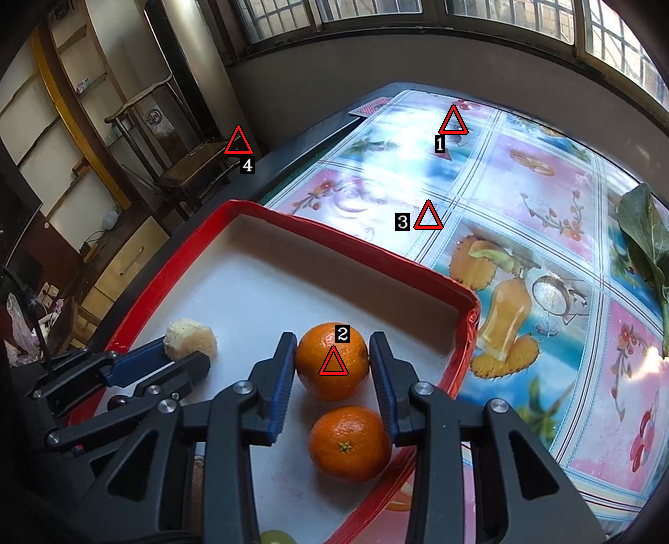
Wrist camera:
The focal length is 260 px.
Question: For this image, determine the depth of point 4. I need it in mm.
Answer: 1051 mm

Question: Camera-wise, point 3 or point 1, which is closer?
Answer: point 3

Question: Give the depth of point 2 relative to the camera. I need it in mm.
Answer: 102 mm

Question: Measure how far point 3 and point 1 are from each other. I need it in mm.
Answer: 166 mm

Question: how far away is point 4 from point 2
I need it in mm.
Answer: 1253 mm

